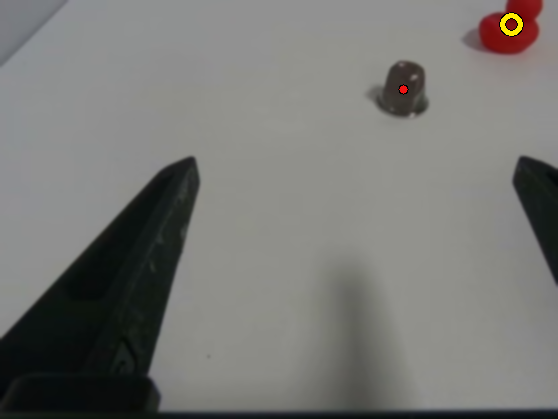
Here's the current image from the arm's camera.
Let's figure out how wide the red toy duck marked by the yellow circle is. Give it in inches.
1.5 inches
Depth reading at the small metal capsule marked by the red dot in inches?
12.7 inches
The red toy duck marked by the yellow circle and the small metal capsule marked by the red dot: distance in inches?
5.8 inches
